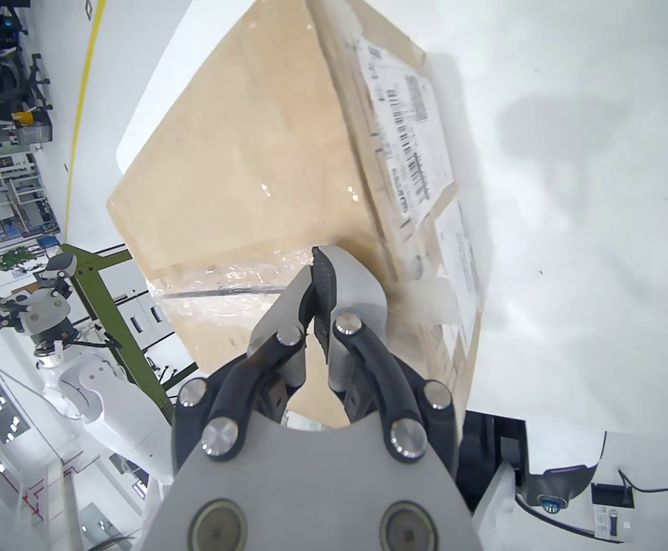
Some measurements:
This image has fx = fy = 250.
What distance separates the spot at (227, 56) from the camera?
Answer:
0.113 m
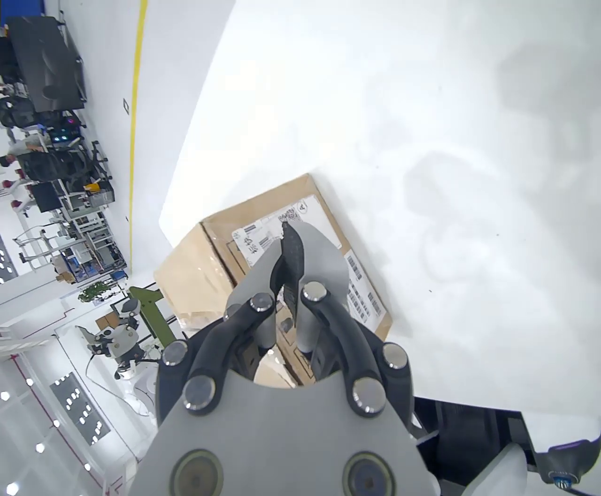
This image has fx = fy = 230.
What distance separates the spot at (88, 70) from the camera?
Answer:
2.367 m
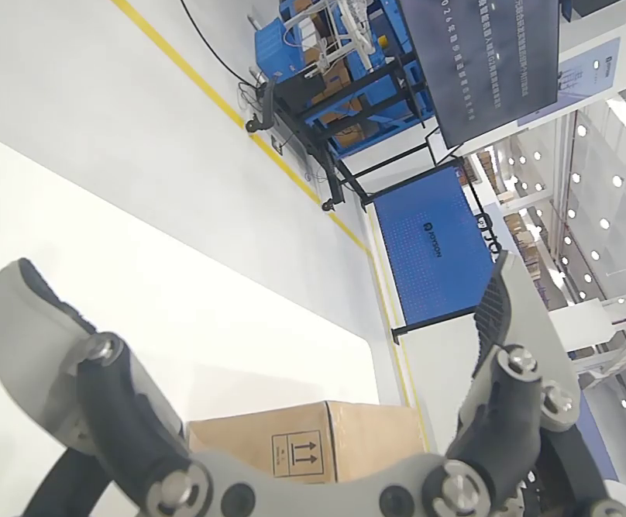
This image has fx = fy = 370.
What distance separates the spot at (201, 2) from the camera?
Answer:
2.262 m
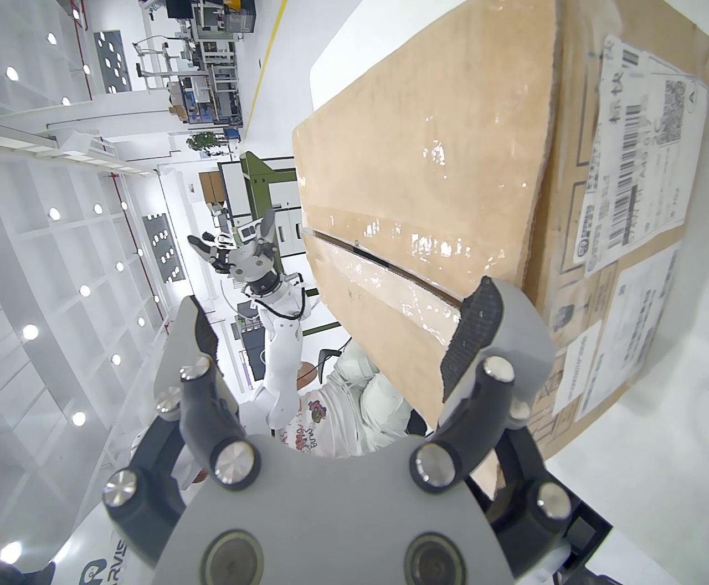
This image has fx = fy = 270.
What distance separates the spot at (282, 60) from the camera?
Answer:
2.671 m
